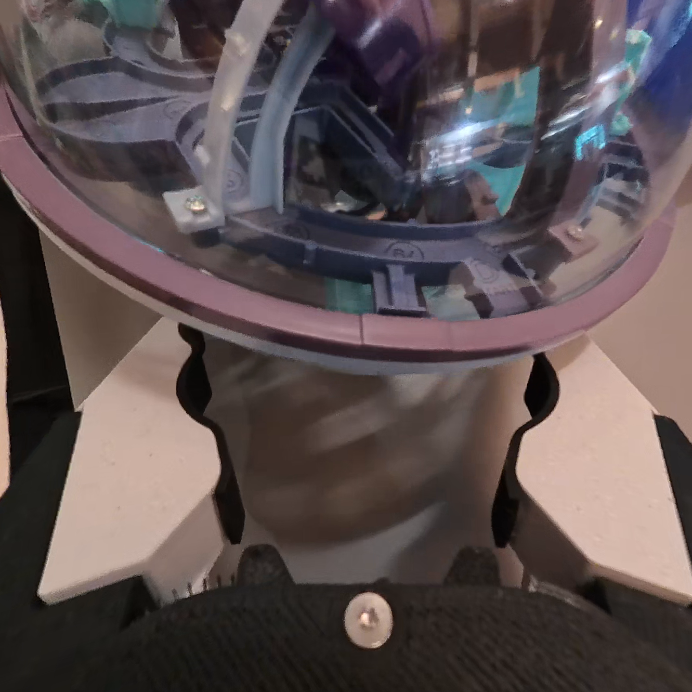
distance camera to the point at (610, 459): 7.3 centimetres
distance from the point at (234, 257) to the point at (544, 444): 6.4 centimetres
lens-to-point at (544, 444) distance: 7.6 centimetres
depth of the point at (234, 257): 7.1 centimetres
